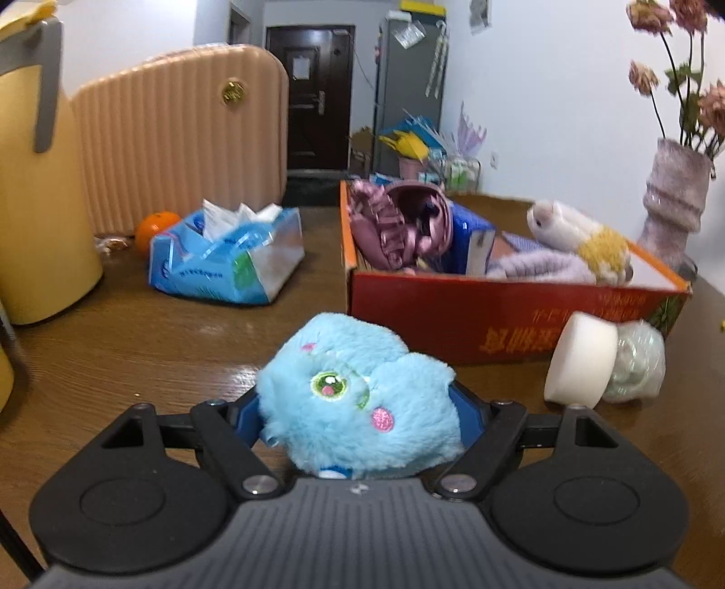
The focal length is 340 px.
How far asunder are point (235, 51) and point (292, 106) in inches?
175.73

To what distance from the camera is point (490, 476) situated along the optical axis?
0.201ft

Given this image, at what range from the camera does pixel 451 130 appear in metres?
2.300

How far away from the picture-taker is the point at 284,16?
3193mm

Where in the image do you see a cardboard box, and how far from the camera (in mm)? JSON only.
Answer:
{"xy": [453, 317], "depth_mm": 199}

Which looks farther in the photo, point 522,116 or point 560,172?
point 522,116

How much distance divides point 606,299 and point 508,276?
0.266 ft

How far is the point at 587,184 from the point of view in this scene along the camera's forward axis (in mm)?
937

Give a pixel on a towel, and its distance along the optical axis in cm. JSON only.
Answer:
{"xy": [543, 265], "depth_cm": 24.5}

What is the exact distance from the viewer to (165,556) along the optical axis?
0.034m

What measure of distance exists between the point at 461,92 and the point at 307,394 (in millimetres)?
2577

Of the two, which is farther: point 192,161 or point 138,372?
point 192,161

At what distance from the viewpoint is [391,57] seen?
2291 mm

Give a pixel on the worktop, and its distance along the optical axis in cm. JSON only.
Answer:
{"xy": [135, 335], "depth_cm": 22.9}

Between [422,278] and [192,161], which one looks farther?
[192,161]

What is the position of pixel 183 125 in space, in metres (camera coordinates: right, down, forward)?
(-0.203, -0.202, 0.310)

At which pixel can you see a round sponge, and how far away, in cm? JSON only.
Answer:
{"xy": [582, 363], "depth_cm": 15.4}

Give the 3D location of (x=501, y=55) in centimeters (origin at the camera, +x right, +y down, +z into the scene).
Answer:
(77.8, -136.9, 138.5)

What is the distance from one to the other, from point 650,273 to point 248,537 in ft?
1.328

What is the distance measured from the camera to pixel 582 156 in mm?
940

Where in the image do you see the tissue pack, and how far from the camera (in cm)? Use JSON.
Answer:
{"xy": [226, 258], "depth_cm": 26.2}

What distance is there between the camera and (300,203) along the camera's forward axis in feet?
3.773

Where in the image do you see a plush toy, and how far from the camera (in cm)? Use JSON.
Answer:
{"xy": [584, 240], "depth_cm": 27.0}
